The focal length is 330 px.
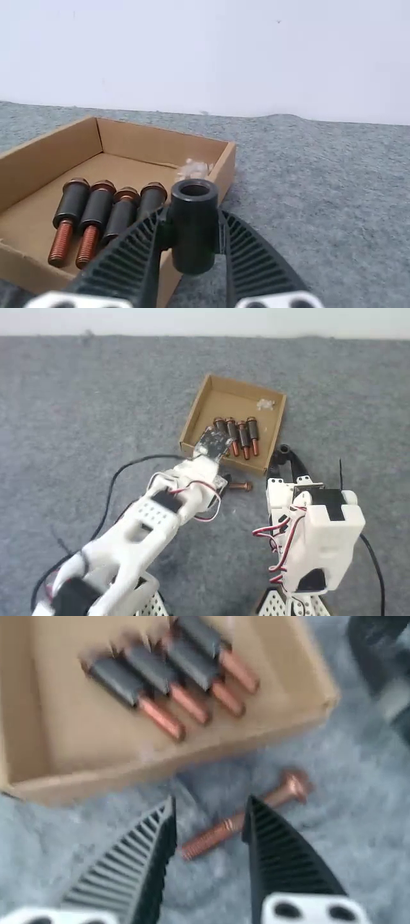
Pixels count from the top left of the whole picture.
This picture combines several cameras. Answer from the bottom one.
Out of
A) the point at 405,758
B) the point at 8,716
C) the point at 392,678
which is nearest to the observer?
the point at 392,678

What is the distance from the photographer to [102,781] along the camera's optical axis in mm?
156

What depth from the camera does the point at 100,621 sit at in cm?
21.5

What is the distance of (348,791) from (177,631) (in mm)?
135

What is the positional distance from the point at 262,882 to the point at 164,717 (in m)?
0.120

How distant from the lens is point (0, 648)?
171 mm

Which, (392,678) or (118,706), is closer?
(392,678)

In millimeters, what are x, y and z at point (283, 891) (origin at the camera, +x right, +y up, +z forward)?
(19, -30, 80)

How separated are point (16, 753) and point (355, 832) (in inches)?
6.71

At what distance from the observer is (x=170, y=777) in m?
0.181

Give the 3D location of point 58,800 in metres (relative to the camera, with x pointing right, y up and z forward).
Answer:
(-0.076, -0.016, 0.171)

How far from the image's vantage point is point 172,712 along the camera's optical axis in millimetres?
192

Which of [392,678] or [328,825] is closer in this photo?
[392,678]

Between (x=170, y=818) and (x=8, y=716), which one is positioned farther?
(x=8, y=716)

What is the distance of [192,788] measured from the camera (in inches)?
7.06

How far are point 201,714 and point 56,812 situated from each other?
0.314 ft

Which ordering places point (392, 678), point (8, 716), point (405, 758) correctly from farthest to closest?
point (405, 758), point (8, 716), point (392, 678)

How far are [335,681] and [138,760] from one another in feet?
0.426

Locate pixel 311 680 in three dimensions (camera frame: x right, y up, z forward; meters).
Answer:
(0.053, 0.044, 0.161)

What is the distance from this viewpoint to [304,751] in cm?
18.3

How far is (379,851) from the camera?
0.166 meters

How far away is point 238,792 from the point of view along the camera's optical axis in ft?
0.582

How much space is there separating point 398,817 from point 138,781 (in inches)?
5.44
